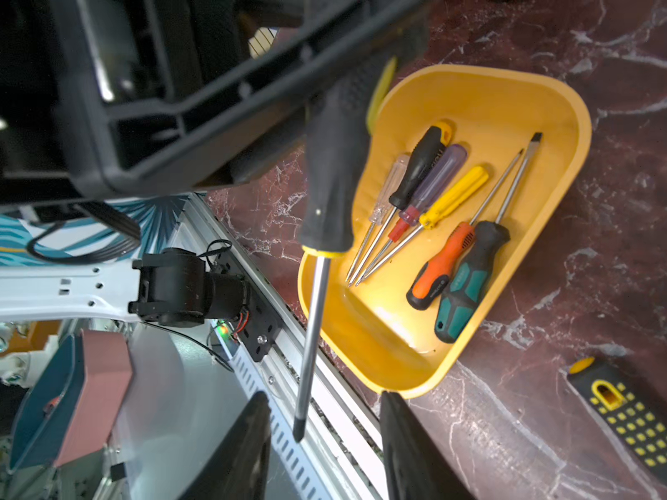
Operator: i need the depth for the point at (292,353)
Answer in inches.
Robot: 14.5 in
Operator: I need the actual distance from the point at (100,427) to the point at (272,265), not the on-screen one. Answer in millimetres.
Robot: 574 mm
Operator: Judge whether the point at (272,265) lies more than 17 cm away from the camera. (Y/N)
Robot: Y
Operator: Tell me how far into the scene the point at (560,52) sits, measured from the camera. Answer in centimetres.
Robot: 24.6 cm
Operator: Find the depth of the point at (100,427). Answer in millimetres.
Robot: 605 mm
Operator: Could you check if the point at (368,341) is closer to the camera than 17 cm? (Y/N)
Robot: N
